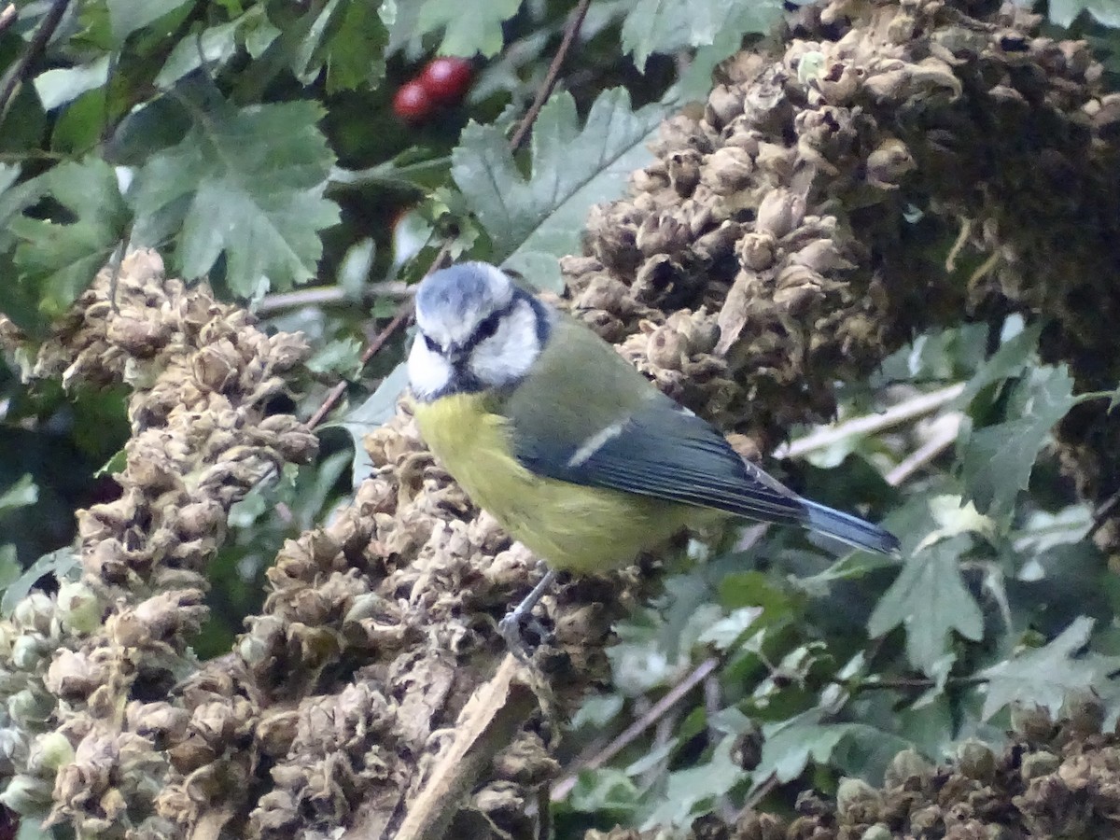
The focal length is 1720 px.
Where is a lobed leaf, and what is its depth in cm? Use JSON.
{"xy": [241, 194], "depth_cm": 33.6}
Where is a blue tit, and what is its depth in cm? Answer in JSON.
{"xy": [576, 433], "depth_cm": 37.8}
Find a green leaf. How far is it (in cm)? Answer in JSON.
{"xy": [553, 177], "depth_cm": 37.0}
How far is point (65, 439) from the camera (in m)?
0.396
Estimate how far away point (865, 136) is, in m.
0.318
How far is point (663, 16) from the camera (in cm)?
34.0
